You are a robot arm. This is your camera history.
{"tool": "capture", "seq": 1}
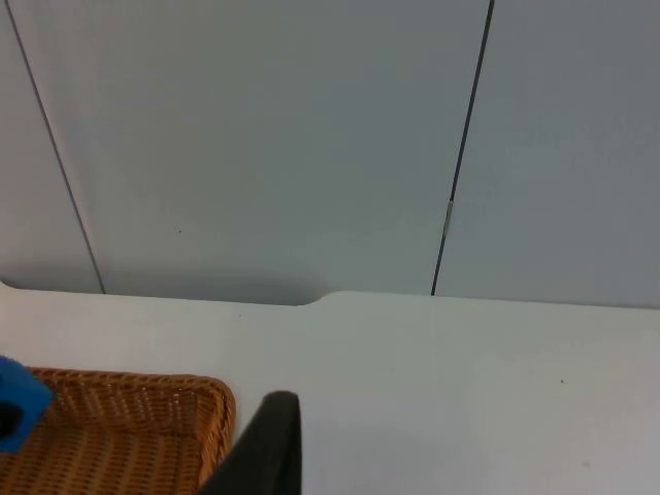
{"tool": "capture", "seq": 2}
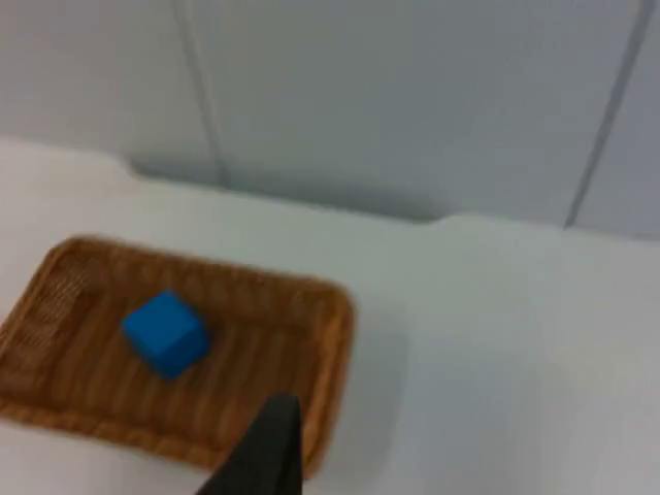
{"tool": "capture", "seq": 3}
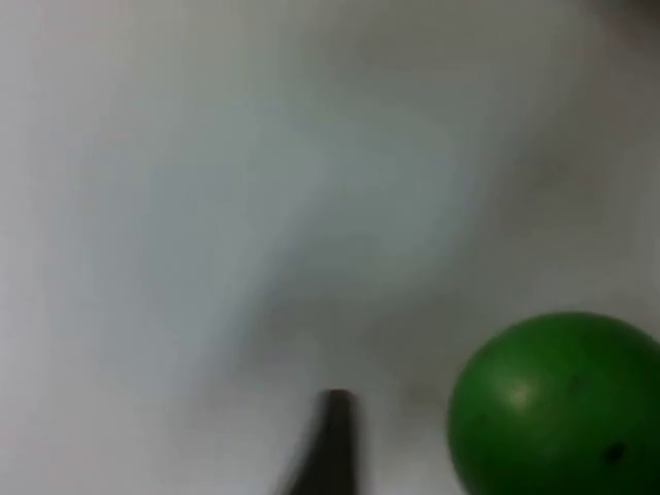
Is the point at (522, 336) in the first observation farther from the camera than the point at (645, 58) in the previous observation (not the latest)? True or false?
True
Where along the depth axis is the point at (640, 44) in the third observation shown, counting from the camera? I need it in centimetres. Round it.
14 centimeters
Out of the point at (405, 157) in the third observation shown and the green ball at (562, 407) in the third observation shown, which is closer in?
The green ball at (562, 407) in the third observation shown
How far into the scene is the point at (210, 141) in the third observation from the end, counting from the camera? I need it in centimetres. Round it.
61 centimeters
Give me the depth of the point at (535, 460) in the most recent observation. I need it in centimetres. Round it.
10 centimeters
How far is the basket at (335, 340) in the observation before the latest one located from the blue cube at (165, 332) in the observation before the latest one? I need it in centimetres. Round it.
15 centimeters
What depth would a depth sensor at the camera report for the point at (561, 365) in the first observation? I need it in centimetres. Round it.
68 centimeters
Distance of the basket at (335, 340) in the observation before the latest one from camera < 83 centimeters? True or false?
True
